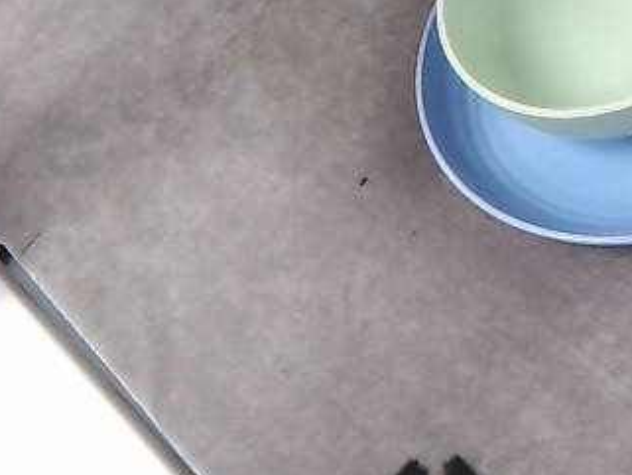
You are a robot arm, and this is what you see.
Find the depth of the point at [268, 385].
41.1 cm
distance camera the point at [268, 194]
46.2 cm
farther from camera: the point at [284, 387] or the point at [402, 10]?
the point at [402, 10]
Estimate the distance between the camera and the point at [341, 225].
43.0 cm
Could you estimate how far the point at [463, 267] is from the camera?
38.7 cm
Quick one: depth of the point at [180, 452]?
42.1 cm
